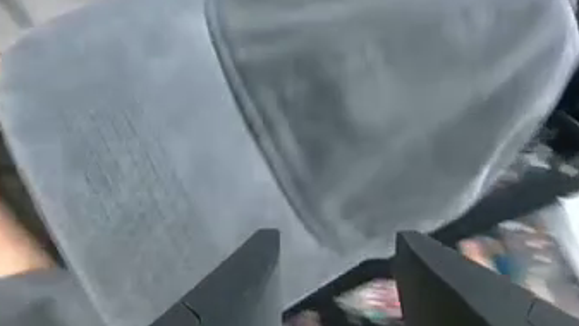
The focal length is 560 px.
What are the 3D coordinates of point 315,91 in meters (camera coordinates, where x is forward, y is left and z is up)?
(0.179, -0.008, 0.023)

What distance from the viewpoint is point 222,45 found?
0.179 m

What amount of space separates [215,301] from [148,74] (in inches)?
4.86

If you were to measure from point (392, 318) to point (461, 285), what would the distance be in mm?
1637

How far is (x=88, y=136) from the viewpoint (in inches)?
7.30

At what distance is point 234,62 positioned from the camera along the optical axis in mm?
179

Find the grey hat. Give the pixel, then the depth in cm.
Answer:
[311, 93], 17.9 cm

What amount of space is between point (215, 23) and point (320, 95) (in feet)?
0.134

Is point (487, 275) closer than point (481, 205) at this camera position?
Yes

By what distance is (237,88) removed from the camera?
0.592ft

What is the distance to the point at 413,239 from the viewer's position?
101 mm

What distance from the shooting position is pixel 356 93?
179 millimetres

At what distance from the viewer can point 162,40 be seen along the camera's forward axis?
0.591 ft

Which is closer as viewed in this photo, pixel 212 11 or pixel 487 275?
pixel 487 275

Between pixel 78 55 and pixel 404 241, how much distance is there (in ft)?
0.427

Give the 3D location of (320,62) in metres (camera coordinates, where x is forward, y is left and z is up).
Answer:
(0.176, -0.010, 0.032)

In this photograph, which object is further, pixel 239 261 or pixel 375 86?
pixel 375 86

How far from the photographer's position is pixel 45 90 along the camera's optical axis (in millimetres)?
183
